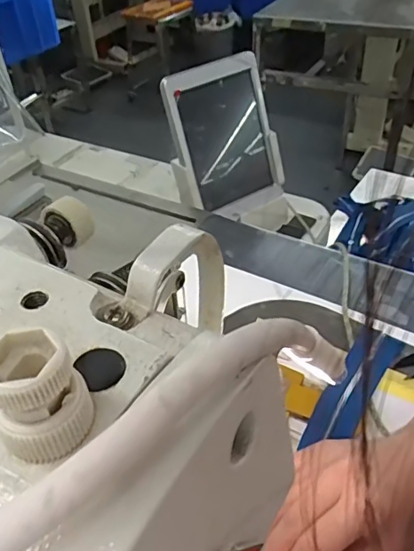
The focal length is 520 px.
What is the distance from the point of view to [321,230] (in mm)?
805

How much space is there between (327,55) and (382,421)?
7.242 feet

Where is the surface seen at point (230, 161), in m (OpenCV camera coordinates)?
(0.032, -0.161, 0.730)

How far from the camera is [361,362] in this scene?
0.447 m

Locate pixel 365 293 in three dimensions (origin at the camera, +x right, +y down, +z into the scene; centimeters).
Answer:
(15.5, 1.7, 51.7)

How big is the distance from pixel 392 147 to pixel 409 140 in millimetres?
96

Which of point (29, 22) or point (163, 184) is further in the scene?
point (29, 22)

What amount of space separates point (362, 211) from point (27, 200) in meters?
0.748

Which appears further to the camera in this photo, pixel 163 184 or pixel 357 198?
pixel 357 198

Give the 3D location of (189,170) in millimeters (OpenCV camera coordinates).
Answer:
(-24, -141, 696)

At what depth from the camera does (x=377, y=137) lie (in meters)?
2.509

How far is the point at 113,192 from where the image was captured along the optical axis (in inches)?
27.23

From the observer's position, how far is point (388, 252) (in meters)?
0.884

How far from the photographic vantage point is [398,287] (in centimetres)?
52.0

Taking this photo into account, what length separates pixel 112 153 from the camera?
971mm

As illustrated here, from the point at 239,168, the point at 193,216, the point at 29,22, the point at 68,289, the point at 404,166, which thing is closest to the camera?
the point at 68,289

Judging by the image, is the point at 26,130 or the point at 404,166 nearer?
the point at 26,130

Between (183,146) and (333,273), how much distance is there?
0.899 ft

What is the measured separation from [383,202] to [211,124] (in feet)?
1.784

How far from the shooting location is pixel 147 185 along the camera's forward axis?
0.931 metres

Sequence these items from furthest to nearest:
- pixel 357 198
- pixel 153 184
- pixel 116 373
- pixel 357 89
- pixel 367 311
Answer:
pixel 357 89 → pixel 357 198 → pixel 153 184 → pixel 367 311 → pixel 116 373

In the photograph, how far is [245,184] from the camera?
0.759 metres

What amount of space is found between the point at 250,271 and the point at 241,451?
0.414 metres
